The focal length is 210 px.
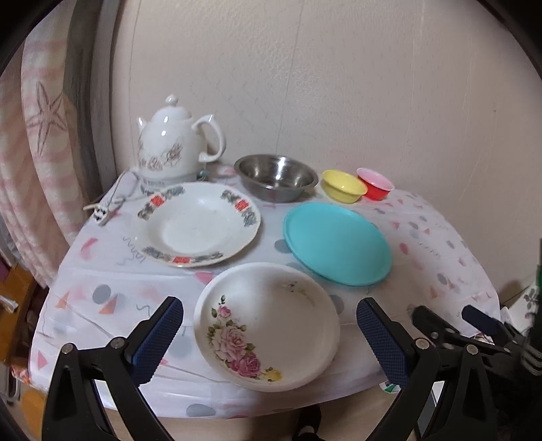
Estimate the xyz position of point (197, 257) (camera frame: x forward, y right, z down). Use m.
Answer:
(0.248, -0.091, 0.027)

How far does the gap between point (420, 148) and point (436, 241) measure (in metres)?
0.386

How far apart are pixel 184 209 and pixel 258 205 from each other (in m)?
0.135

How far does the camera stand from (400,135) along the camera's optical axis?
0.523 m

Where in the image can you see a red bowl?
(375, 183)

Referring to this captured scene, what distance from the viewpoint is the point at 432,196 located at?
2.388 ft

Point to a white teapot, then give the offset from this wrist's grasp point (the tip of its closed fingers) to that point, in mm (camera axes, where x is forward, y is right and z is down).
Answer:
(176,149), offset (185, -164, -186)

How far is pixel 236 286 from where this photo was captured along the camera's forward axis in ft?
0.745

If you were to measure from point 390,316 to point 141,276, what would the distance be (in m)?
0.341

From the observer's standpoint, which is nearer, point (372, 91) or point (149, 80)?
point (149, 80)

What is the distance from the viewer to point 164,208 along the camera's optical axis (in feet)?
1.011

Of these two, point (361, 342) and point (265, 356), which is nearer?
point (265, 356)

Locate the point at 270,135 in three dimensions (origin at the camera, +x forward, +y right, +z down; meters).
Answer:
(0.489, 0.000, -0.257)

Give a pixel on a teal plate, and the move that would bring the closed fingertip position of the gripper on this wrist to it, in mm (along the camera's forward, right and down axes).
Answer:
[337,243], offset (206, 113, -23)

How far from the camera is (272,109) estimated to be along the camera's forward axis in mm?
442

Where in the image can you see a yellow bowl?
(342, 186)

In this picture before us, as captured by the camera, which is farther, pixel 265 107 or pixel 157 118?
pixel 265 107

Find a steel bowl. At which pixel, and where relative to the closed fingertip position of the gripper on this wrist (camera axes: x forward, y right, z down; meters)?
(276,176), offset (0.336, 0.015, -0.172)

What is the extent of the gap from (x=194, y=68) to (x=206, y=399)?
0.576 metres

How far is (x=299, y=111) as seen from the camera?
0.453 meters

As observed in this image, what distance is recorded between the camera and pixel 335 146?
534 mm

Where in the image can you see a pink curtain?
(37, 153)

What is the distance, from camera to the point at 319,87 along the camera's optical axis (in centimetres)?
41.3
